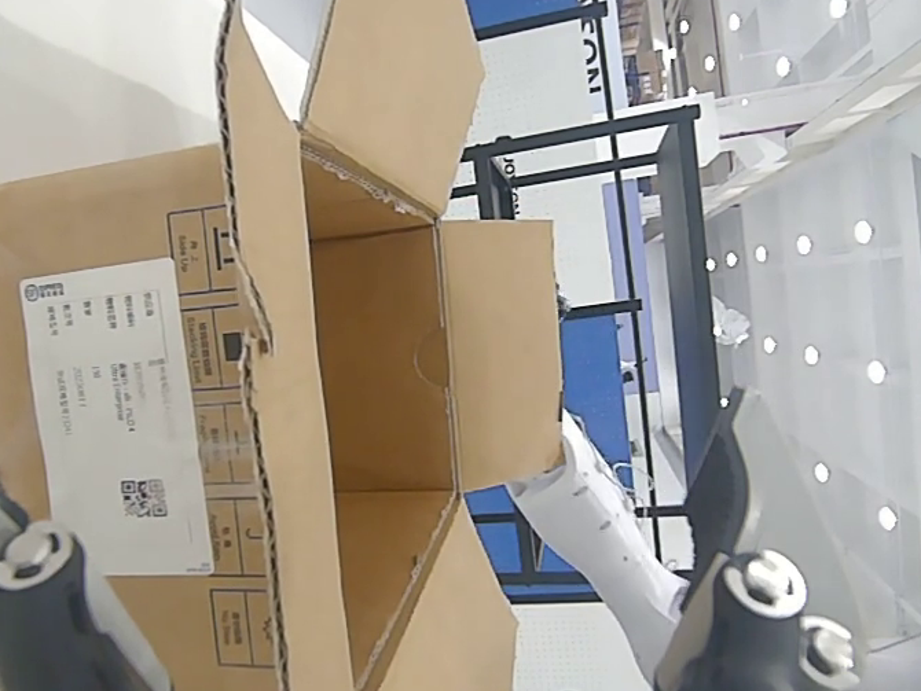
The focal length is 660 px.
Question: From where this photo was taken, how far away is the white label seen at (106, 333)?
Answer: That's 26.3 cm.

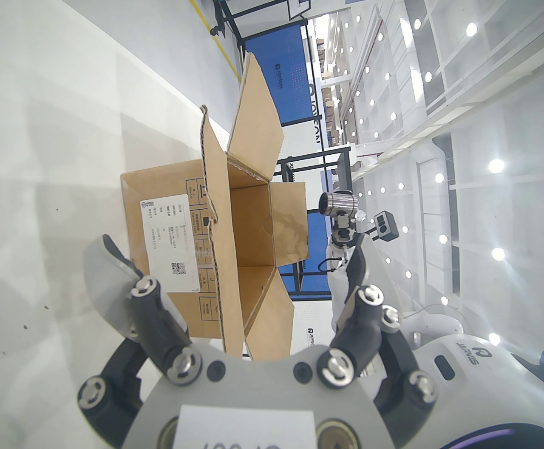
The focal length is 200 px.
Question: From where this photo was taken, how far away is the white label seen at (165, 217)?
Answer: That's 26.4 cm.

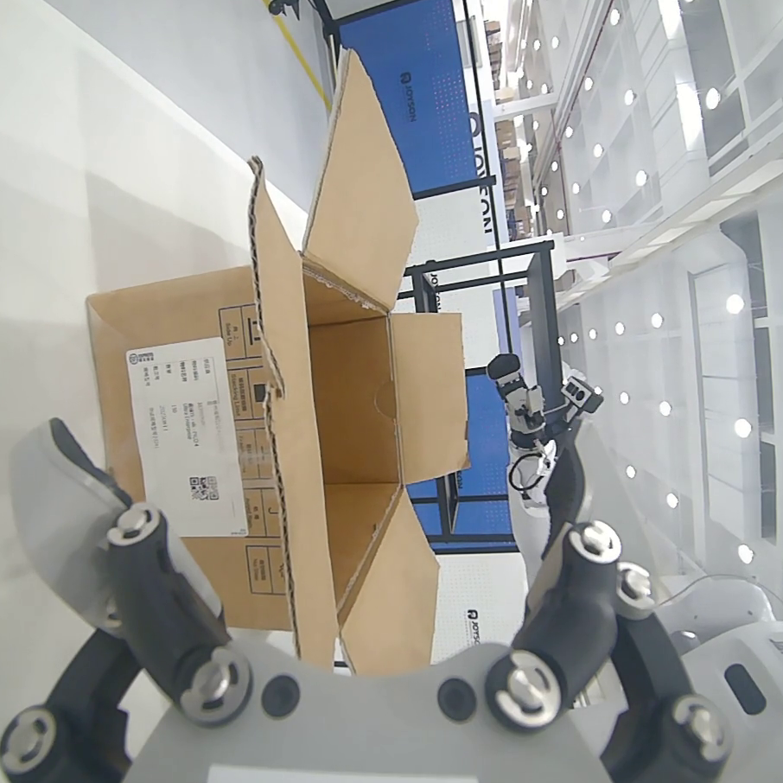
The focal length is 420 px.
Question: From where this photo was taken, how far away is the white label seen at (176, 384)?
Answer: That's 26.4 cm.

